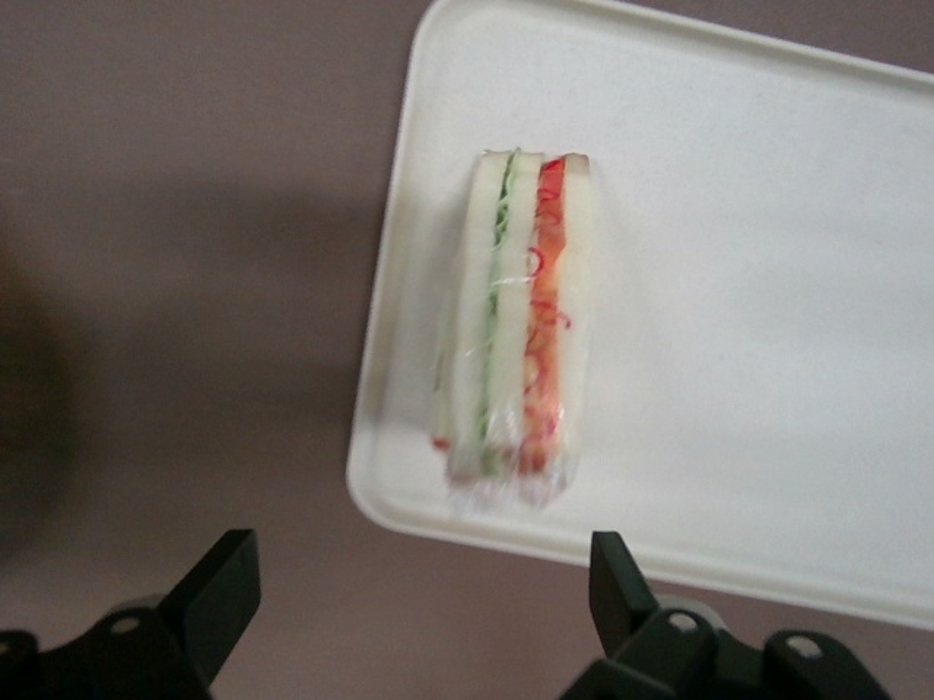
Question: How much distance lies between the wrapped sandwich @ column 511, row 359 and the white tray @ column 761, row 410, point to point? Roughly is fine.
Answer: Estimated: 7 in.

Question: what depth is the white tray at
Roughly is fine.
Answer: I'd estimate 12 in.

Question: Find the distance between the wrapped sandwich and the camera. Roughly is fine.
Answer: Around 8 in.

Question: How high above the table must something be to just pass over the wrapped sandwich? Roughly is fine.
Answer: Its top is 4 in up.

